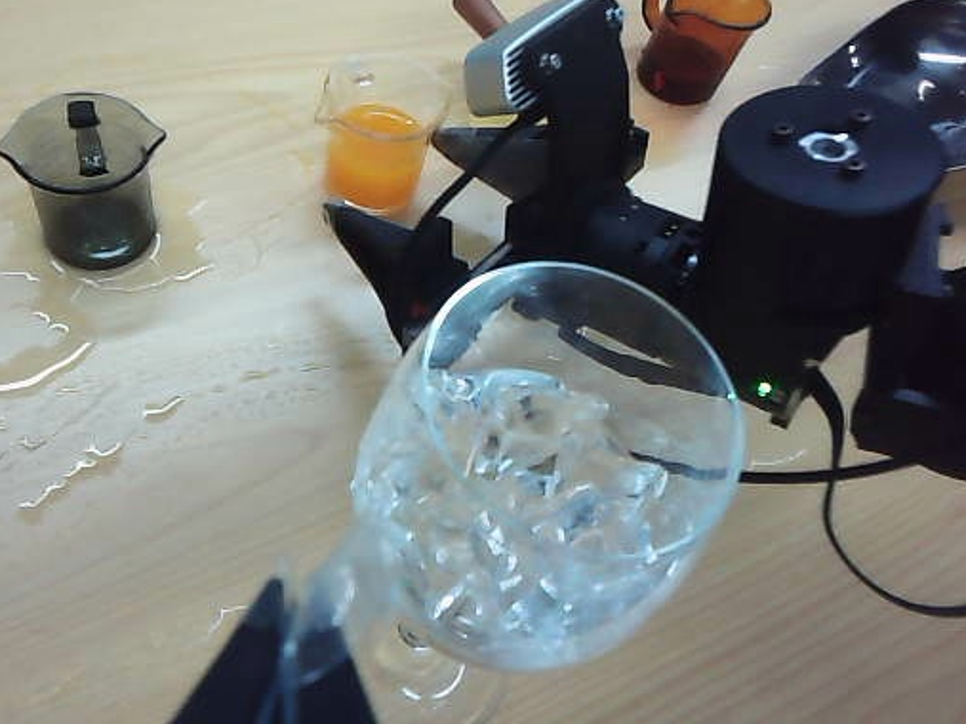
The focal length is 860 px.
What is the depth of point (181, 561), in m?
0.33
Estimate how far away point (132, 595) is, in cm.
32.3
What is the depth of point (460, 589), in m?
0.18
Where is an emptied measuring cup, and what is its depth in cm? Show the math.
Pixel: (82, 147)
Edge pixels: (55, 96), (141, 253)
Size in pixels = √((141 − 55)² + (253 − 96)²) = 179 px
Actual size ≈ 8.0 cm
Depth = focal length × actual size ÷ size in pixels = 860 × 8.0 ÷ 179 = 38.4 cm
